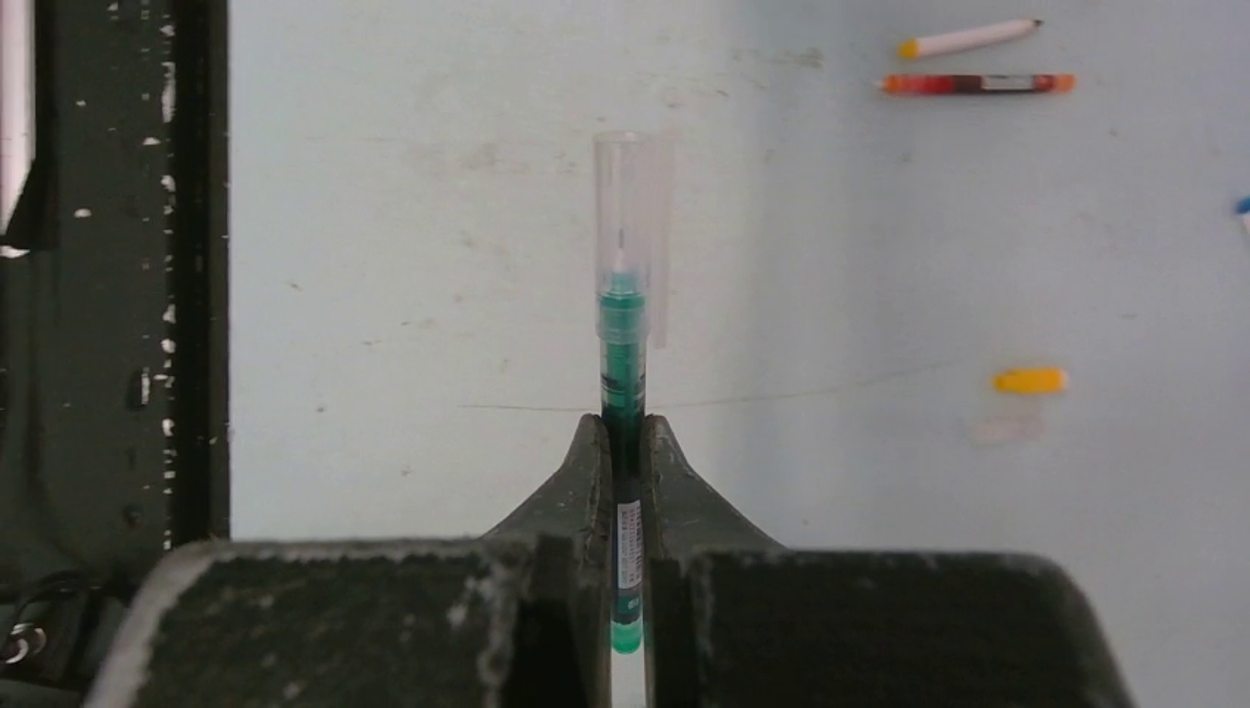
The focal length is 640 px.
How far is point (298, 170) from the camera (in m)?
0.271
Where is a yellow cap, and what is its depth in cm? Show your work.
Pixel: (1031, 382)
Edge pixels: (994, 384), (1066, 379)
Size in the image = √((1066 - 994)² + (384 - 379)²) = 72 px
Physical size ≈ 3.9 cm
Depth = focal length · physical size / size in the image = 640 · 3.9 / 72 = 34.7 cm
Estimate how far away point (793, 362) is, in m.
0.317
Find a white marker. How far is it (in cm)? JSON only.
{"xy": [961, 40], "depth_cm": 33.3}
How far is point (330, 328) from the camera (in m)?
0.274
